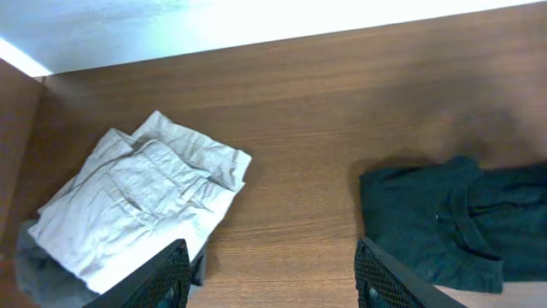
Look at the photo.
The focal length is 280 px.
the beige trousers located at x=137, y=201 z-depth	42.9 cm.
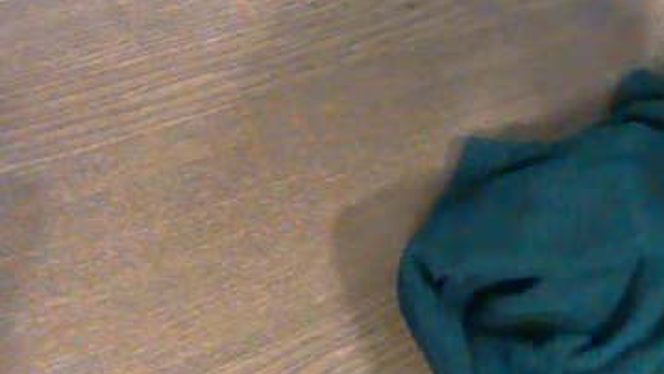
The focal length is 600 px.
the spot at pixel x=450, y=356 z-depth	31.2 cm.
